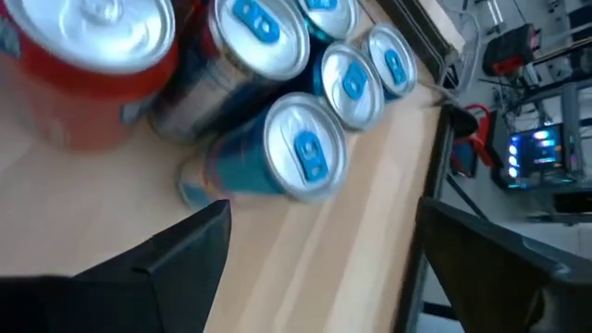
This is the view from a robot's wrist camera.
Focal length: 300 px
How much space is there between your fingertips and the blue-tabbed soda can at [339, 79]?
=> 95 millimeters
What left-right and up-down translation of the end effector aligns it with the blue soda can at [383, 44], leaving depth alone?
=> 50 millimeters to the right, 61 millimeters up
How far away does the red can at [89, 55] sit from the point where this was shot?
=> 108 millimeters
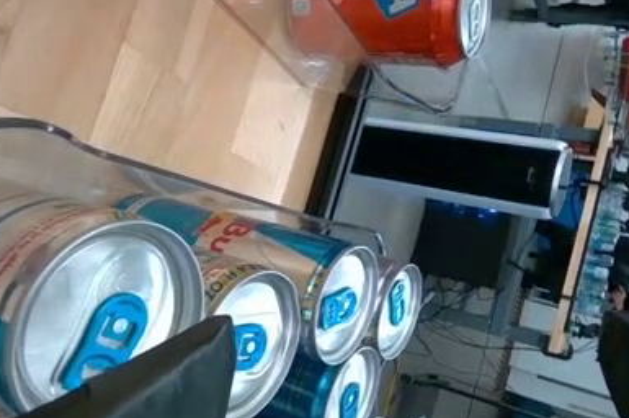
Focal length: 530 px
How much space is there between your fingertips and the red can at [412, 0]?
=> 254 millimeters
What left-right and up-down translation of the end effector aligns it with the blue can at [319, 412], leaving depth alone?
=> 31 millimeters to the left, 94 millimeters down
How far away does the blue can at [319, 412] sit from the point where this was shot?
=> 234 millimeters
